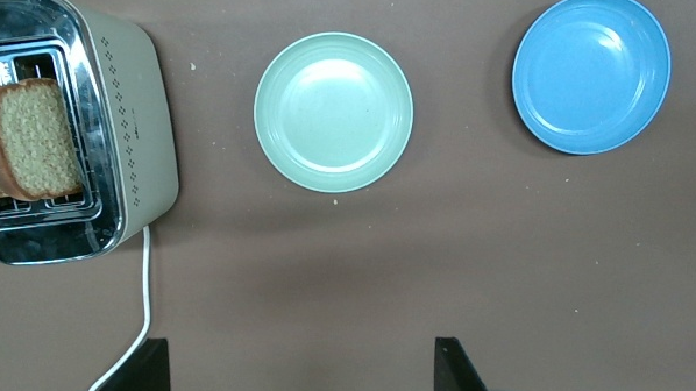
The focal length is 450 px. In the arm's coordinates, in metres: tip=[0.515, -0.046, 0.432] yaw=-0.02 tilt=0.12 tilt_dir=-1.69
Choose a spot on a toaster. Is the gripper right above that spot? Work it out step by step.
Toaster: pixel (14, 35)
Spot straight below the gripper: (327, 157)
Error right in the image: about -0.269 m
Error up in the image: about 0.143 m
Image right, in the arm's axes = (cos(yaw), sin(yaw)) = (cos(-0.02), sin(-0.02)) = (1.000, -0.020)
Image up, in the arm's axes = (-sin(yaw), cos(yaw)) = (0.020, 1.000)
Move = error right * image right + error up * image up = -0.269 * (1.000, -0.020) + 0.143 * (0.020, 1.000) = (-0.266, 0.148) m
Target = tip + move = (0.515, -0.046) + (-0.266, 0.148) = (0.249, 0.102) m
Distance to move = sqrt((-0.266)^2 + 0.148^2) = 0.304 m
Lined up (within 0.02 m)? 0.304 >= 0.02, so no
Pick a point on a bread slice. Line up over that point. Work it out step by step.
Bread slice: pixel (27, 137)
Spot straight below the gripper: (327, 157)
Error right in the image: about -0.253 m
Error up in the image: about 0.055 m
Image right, in the arm's axes = (cos(yaw), sin(yaw)) = (cos(-0.02), sin(-0.02)) = (1.000, -0.020)
Image up, in the arm's axes = (-sin(yaw), cos(yaw)) = (0.020, 1.000)
Move = error right * image right + error up * image up = -0.253 * (1.000, -0.020) + 0.055 * (0.020, 1.000) = (-0.252, 0.060) m
Target = tip + move = (0.515, -0.046) + (-0.252, 0.060) = (0.263, 0.014) m
Distance to move = sqrt((-0.252)^2 + 0.060^2) = 0.259 m
Lined up already (within 0.02 m)? 0.259 >= 0.02, so no
